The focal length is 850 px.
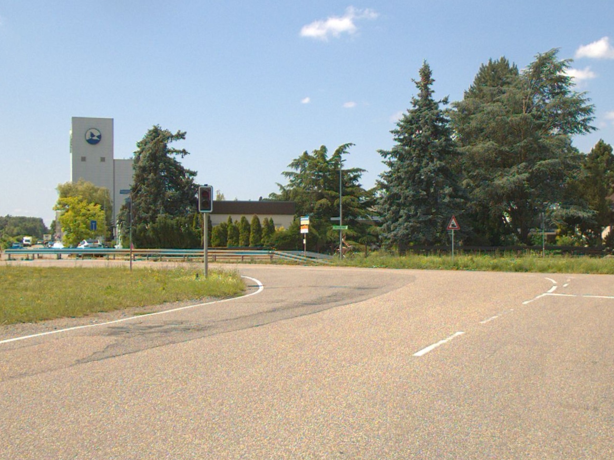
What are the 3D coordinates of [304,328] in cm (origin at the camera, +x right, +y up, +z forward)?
(-3, -153, 1381)

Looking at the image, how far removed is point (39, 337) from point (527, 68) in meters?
65.4

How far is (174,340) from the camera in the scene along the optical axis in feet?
39.7

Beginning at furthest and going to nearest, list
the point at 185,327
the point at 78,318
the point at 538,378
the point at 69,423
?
the point at 78,318 > the point at 185,327 > the point at 538,378 > the point at 69,423

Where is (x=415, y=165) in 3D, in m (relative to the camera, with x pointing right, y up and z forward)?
(8.24, 4.73, 64.41)

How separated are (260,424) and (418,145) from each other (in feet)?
197

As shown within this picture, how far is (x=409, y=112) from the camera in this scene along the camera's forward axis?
66.7m

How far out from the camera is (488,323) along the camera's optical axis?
14.8 m

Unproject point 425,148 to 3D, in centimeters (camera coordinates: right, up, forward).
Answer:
(927, 611, 6634)

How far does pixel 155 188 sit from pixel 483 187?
87.3ft

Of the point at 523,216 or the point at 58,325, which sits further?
the point at 523,216

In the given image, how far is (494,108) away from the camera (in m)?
69.6

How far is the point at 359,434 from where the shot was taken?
21.8 ft

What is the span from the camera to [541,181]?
69611mm

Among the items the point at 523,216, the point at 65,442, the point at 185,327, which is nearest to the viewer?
the point at 65,442

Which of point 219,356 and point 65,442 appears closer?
point 65,442

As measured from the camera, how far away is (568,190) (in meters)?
70.1

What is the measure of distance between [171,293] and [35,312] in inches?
243

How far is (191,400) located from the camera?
7.74 meters

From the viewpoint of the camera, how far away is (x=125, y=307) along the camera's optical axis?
18339 millimetres

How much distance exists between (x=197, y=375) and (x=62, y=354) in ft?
7.67

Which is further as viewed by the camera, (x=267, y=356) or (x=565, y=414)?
(x=267, y=356)

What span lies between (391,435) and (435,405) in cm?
136
